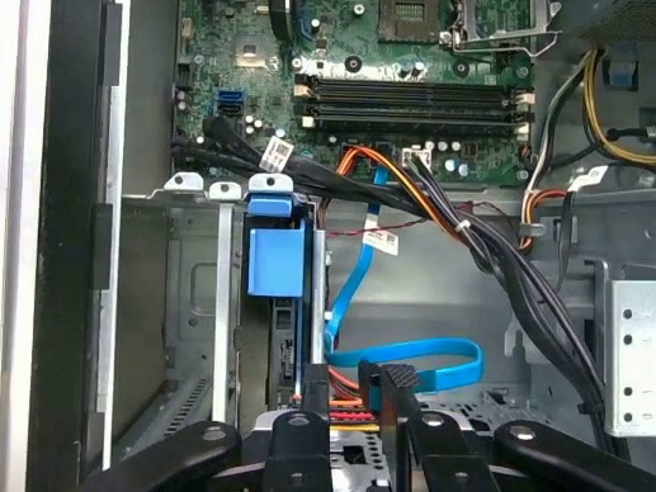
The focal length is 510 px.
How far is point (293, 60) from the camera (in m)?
0.342
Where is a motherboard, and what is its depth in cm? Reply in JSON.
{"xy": [366, 13], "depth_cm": 34.8}
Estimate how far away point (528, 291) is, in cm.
25.1
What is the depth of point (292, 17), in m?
0.297
